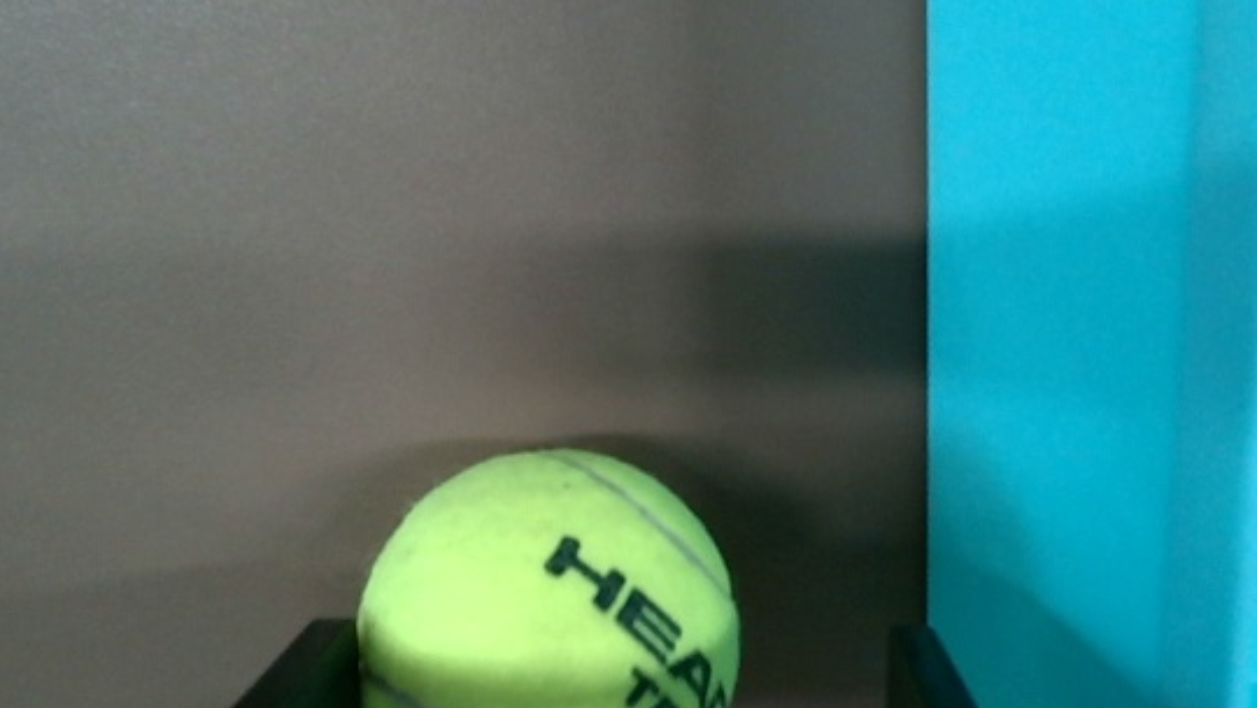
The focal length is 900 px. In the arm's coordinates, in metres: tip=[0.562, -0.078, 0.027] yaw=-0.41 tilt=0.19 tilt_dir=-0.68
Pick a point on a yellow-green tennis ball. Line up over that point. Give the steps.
Yellow-green tennis ball: at (550, 653)
Spot straight below the gripper: (630, 646)
Error right in the picture ≈ -0.015 m
Error up in the picture ≈ 0.015 m
Picture right, in the arm's axes = (cos(yaw), sin(yaw)) = (cos(-0.41), sin(-0.41)) = (0.917, -0.399)
Picture up, in the arm's axes = (-sin(yaw), cos(yaw)) = (0.399, 0.917)
Move = error right × picture right + error up × picture up = -0.015 × (0.917, -0.399) + 0.015 × (0.399, 0.917) = (-0.008, 0.020) m
Target = tip + move = (0.562, -0.078) + (-0.008, 0.020) = (0.554, -0.058) m
Length of the move = √((-0.008)² + 0.020²) = 0.022 m
Already lined up (within 0.02 m)? 0.022 ≥ 0.02, so no
